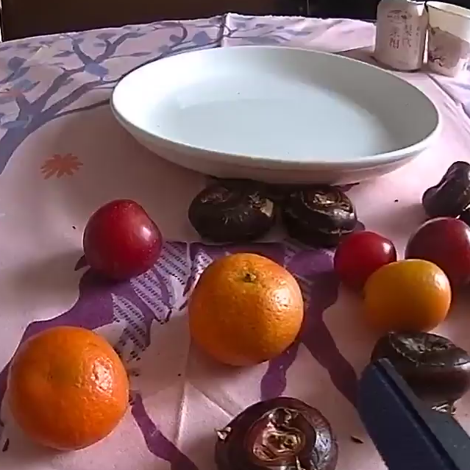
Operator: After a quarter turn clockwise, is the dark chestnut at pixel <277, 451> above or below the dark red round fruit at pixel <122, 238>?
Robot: Below
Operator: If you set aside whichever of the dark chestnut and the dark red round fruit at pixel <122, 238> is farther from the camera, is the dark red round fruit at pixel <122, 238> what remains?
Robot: No
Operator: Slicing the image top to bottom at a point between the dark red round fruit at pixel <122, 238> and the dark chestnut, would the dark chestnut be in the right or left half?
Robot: Right
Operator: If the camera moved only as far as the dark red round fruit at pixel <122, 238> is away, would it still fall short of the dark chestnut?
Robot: No
